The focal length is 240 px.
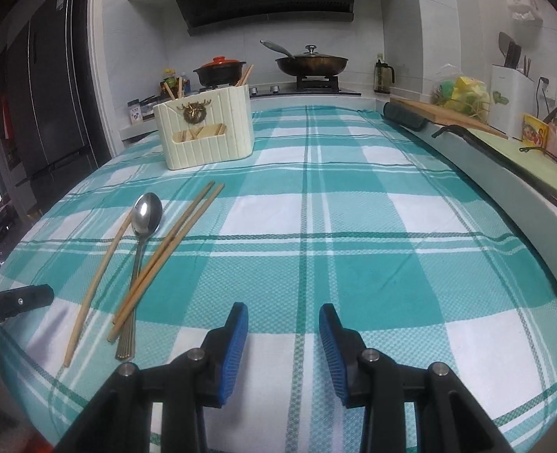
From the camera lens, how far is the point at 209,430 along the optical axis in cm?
8.2

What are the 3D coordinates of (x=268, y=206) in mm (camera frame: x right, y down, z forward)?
(-10, -21, 251)

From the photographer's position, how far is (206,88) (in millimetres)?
933

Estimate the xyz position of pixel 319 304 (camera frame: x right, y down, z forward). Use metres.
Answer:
(0.027, 0.050, 0.146)

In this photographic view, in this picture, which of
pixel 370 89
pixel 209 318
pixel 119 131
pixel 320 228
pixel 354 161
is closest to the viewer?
pixel 209 318

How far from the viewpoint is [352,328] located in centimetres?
12.8

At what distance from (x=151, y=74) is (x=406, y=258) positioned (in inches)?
54.17

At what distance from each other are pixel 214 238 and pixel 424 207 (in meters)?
0.222

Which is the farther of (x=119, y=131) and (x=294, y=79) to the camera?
(x=294, y=79)

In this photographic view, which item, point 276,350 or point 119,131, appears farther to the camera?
point 119,131

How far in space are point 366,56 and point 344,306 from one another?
1.393 metres

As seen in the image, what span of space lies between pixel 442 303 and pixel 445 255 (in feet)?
0.183

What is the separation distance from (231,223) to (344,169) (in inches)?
7.06

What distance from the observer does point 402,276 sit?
0.511ft

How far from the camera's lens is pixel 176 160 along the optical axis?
0.375 m

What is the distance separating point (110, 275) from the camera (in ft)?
0.594

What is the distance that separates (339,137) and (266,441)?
19.31 inches

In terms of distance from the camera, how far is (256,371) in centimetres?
11.1

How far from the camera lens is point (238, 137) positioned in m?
0.364

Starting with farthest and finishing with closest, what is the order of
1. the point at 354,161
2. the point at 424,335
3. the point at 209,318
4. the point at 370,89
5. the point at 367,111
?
1. the point at 370,89
2. the point at 367,111
3. the point at 354,161
4. the point at 209,318
5. the point at 424,335

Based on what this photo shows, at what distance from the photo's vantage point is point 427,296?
0.137 m

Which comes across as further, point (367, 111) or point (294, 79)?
point (294, 79)

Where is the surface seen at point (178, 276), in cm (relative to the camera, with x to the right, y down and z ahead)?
(-8.1, 3.9, 17.7)
